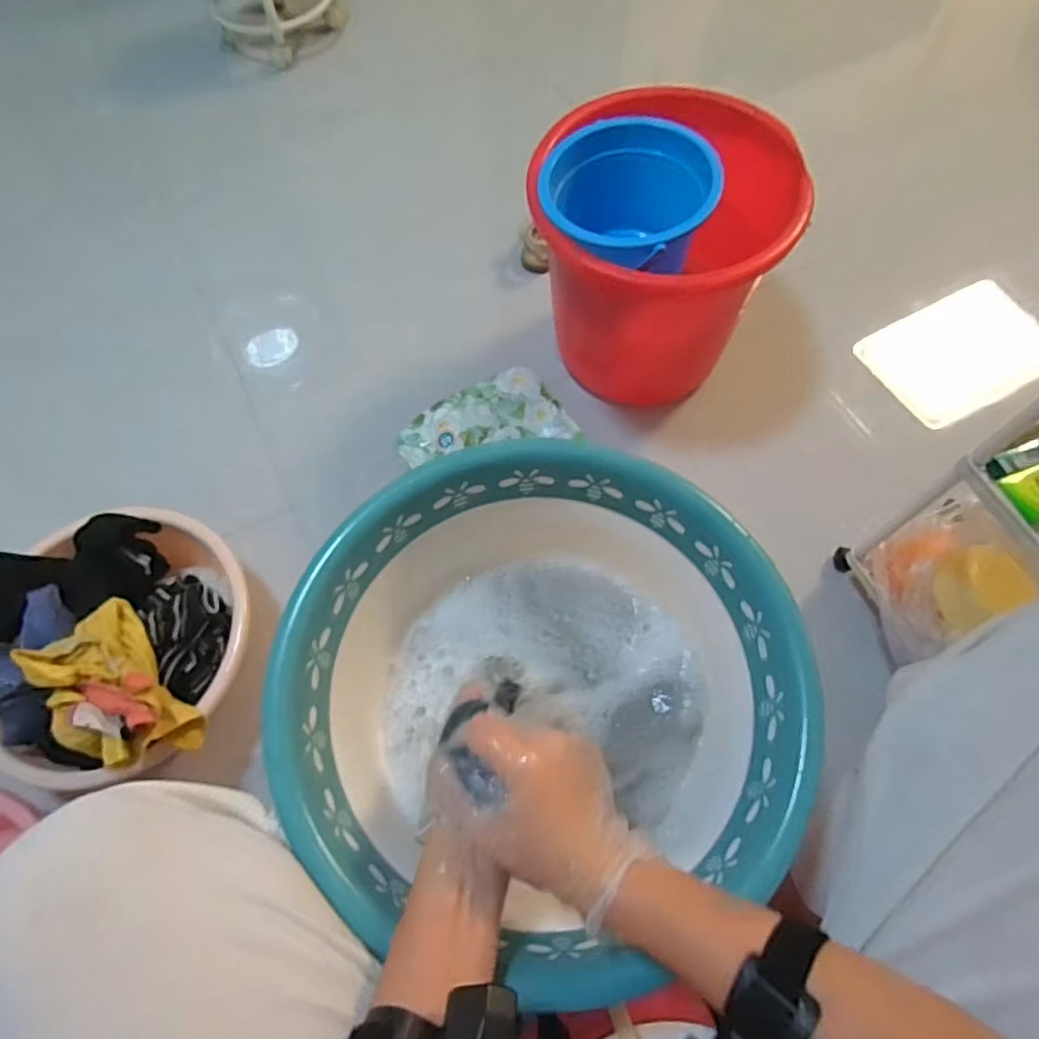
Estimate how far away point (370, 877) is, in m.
0.430
